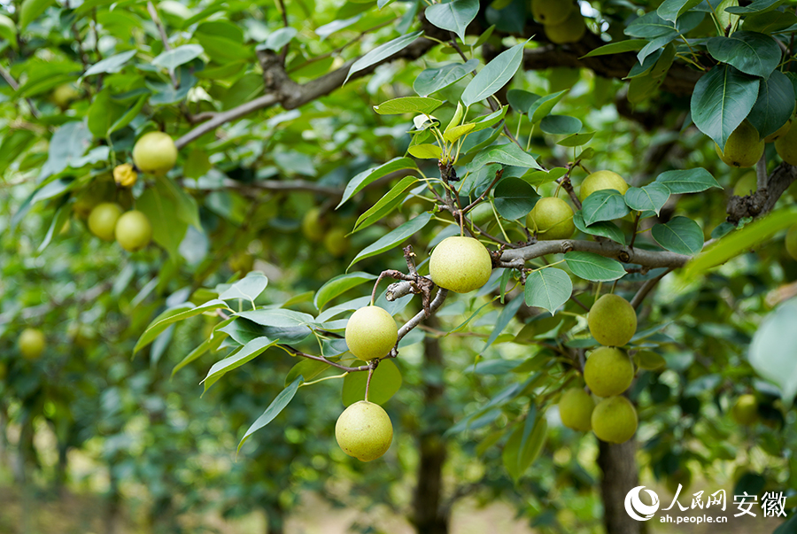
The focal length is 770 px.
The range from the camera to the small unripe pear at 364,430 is 29.7 in.
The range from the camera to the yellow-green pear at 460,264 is 29.3 in.
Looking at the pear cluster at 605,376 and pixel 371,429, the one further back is the pear cluster at 605,376.
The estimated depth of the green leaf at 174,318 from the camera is 33.1 in.
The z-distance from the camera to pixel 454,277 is 29.3 in.
